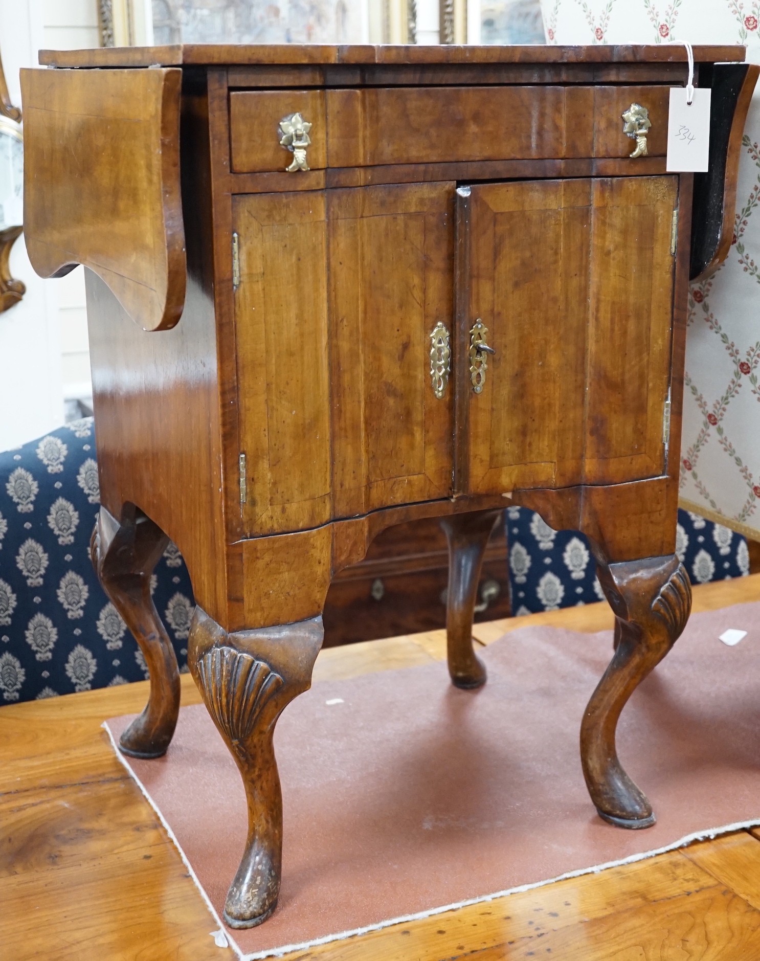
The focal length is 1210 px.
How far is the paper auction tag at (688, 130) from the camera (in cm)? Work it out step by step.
Endpoints: (684, 87), (681, 172)
Real span ≈ 8.9 cm
Span in the image = √((684 − 681)² + (172 − 87)²) = 85 px
Depth = focal length × real span ÷ span in the image = 1210 × 8.9 ÷ 85 = 126.7 cm
